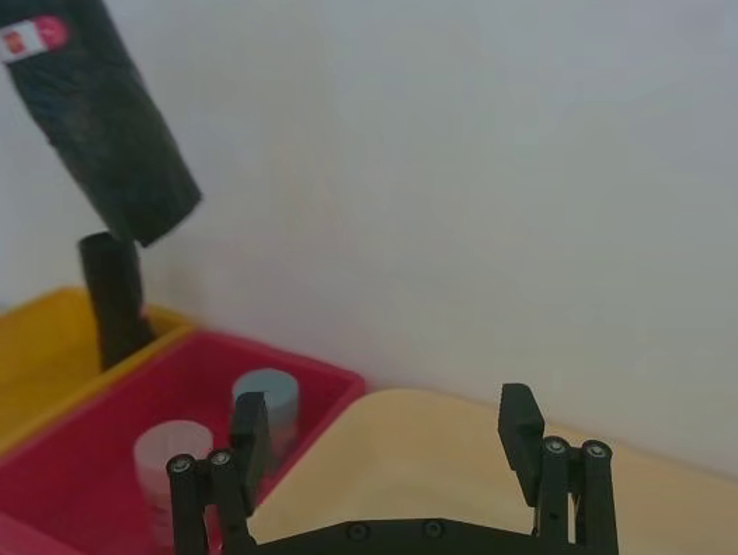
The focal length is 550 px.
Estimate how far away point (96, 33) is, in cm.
21.1
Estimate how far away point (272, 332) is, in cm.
51.2
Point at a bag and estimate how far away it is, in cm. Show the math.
Pixel: (100, 128)
Edges: (33, 116), (129, 56)
Span in the image = sqrt((129 - 33)^2 + (116 - 56)^2) = 113 px
Actual span ≈ 4.4 cm
Depth = focal length * actual span / span in the image = 550 * 4.4 / 113 = 21.4 cm
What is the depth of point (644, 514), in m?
0.386
